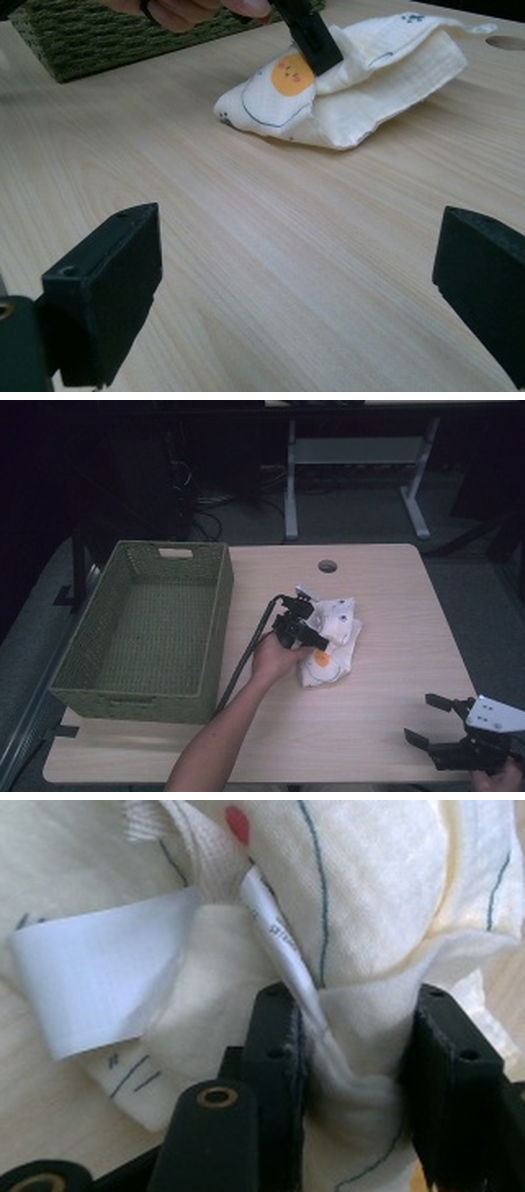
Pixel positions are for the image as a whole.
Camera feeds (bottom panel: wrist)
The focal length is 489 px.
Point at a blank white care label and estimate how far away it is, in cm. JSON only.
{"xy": [102, 966], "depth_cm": 10.5}
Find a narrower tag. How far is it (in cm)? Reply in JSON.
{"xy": [281, 942], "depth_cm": 8.8}
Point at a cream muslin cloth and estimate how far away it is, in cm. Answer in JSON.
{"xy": [359, 845], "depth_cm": 8.1}
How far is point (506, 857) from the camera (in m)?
0.096
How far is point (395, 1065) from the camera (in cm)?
9.1
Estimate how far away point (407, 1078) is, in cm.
9.3
